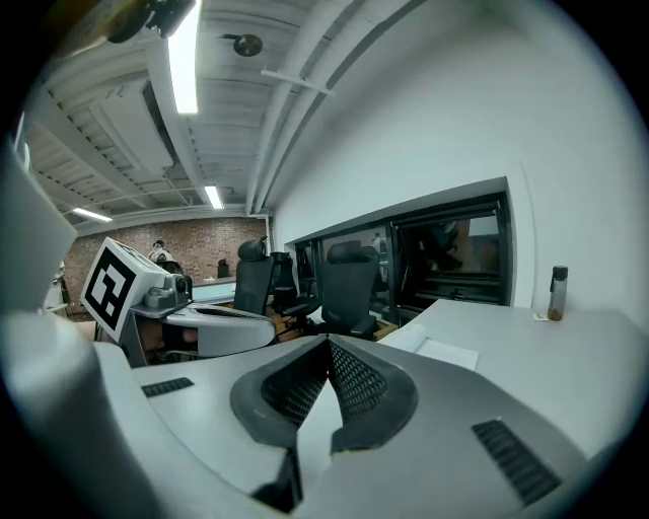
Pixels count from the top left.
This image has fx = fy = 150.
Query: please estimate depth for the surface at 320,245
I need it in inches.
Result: 103.8 inches
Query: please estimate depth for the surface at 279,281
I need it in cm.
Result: 205.3 centimetres
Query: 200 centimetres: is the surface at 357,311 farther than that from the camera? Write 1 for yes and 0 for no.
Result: 0
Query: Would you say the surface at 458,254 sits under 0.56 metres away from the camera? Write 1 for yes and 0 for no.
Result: 0
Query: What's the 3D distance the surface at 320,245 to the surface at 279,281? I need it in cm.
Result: 96.7 centimetres
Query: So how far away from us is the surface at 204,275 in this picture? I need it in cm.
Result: 344.2 centimetres
